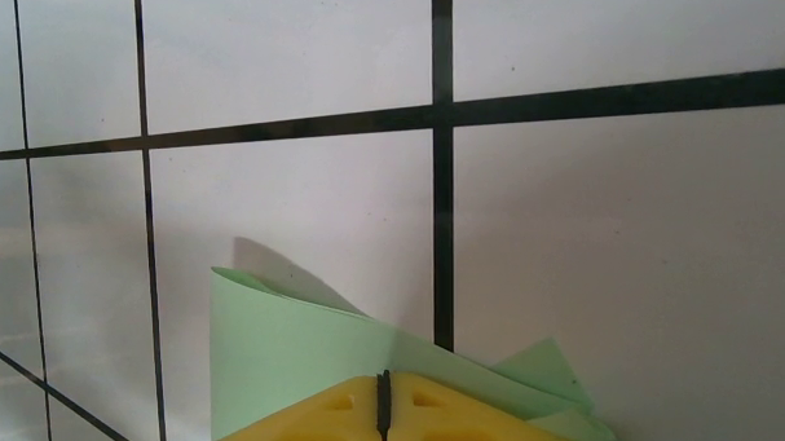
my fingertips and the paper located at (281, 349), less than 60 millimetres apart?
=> Yep.
